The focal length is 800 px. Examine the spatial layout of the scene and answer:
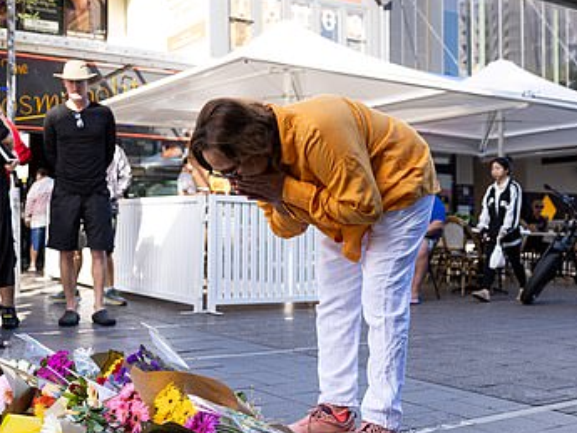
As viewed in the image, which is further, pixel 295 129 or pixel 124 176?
pixel 124 176

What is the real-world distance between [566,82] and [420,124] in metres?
13.3

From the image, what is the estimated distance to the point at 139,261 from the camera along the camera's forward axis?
9.28 m

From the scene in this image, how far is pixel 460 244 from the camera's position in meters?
11.5

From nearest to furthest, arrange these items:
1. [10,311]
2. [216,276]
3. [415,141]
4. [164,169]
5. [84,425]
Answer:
1. [84,425]
2. [415,141]
3. [10,311]
4. [216,276]
5. [164,169]

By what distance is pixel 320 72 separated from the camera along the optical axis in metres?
9.23

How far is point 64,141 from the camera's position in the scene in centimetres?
665

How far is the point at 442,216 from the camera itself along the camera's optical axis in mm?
10276

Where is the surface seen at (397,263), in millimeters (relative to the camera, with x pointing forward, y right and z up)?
(3006, 398, -175)

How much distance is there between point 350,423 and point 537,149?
12731 mm

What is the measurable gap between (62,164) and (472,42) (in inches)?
672

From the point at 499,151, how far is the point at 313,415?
9.50m

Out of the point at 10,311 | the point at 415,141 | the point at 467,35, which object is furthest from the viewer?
the point at 467,35

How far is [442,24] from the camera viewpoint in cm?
2099

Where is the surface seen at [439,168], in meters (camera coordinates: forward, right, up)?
(21.46, 3.88, 1.25)

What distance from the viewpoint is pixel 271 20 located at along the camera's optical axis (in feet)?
57.9

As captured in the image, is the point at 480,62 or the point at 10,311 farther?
the point at 480,62

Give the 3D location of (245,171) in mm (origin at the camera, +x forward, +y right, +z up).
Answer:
(2695, -147, 151)

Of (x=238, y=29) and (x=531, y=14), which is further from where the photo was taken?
(x=531, y=14)

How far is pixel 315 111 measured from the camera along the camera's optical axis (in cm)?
279

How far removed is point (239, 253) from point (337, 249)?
207 inches

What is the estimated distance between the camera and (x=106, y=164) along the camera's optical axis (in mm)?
6761

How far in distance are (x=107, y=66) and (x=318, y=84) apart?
5.99 m
